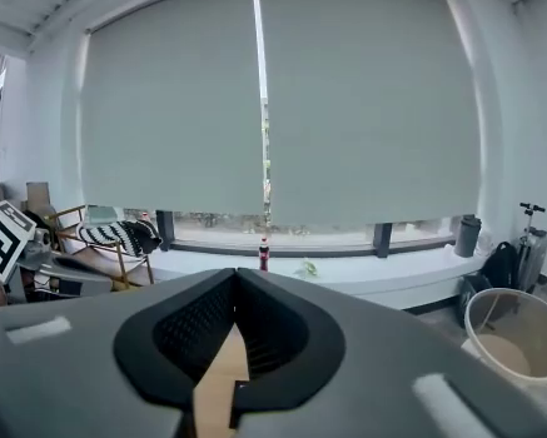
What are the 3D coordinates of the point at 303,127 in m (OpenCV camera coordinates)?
(0.194, -0.541, 1.046)

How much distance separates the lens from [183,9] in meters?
0.741

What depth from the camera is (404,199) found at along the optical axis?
1.170 m

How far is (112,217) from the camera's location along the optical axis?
35.22 inches

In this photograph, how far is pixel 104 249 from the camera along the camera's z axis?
1.140m

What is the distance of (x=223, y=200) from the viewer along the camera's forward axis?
1199 millimetres

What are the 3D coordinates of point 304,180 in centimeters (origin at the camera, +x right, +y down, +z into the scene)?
(19.5, -23.0, 114.8)

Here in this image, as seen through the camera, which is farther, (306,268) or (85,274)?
(306,268)

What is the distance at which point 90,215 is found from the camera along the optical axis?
79.5 centimetres

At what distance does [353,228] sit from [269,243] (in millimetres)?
657

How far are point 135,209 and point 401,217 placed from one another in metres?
1.948

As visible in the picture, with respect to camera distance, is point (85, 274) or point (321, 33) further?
point (321, 33)

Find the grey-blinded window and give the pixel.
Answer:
[264, 103]

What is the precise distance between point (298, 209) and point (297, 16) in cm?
128.3

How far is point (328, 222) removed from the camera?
1.224 metres

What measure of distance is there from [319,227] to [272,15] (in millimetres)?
1546

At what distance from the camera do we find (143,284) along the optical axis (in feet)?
3.976

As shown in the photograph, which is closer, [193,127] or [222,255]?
[193,127]
